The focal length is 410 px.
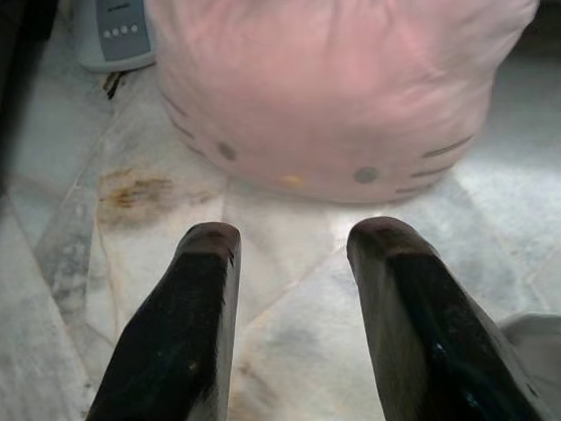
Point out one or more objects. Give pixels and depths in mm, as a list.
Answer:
- pink pillow (346, 78): 412 mm
- marble floor (36, 314): 730 mm

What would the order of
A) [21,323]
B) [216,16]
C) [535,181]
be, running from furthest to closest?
[21,323] > [535,181] > [216,16]

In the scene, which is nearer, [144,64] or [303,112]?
[303,112]

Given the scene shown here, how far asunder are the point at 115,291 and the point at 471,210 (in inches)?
24.42

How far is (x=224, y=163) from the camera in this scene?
1.936 ft

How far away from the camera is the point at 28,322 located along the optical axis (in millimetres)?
734

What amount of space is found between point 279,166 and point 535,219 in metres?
0.384

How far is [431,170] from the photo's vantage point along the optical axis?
54.3 cm

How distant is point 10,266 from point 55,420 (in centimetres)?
29.5

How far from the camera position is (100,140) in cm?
79.6

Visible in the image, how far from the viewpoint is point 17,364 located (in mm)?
731

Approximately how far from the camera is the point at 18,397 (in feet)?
2.374

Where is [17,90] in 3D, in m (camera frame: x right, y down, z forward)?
(-0.565, -0.257, 0.855)

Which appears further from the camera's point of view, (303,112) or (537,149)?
(537,149)

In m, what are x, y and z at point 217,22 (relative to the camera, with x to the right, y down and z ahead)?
(-0.065, -0.193, 0.417)

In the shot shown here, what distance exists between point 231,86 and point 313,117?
0.314 ft

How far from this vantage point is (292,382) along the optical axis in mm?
635

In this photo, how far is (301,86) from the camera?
42.4cm
